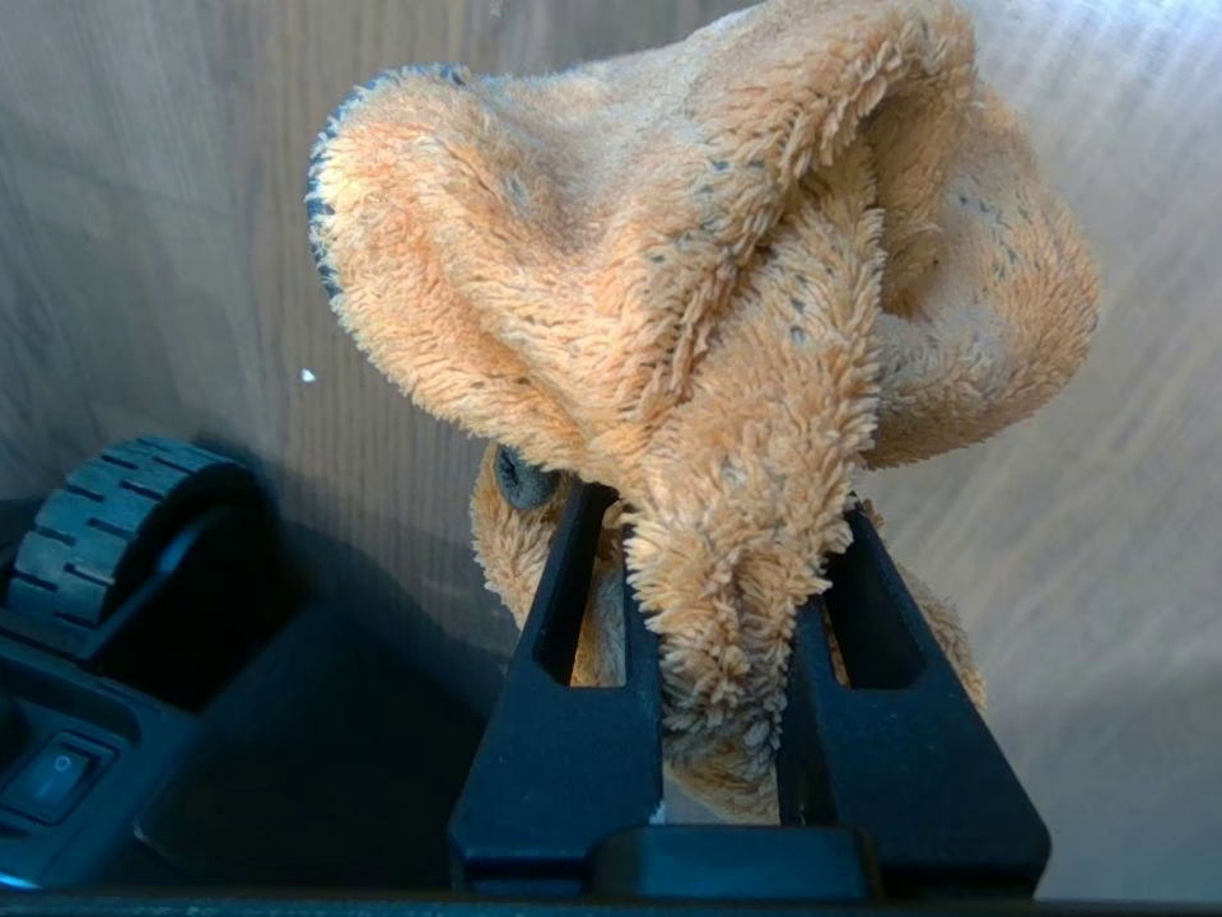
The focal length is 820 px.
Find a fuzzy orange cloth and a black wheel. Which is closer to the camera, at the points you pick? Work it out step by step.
Fuzzy orange cloth: at (828, 243), depth ≈ 8.8 cm
Black wheel: at (154, 482), depth ≈ 42.3 cm
Compare the depths: 8.8 < 42.3
Closer to the camera: fuzzy orange cloth
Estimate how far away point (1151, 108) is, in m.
0.268
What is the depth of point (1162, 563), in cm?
36.9
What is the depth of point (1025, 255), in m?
0.112
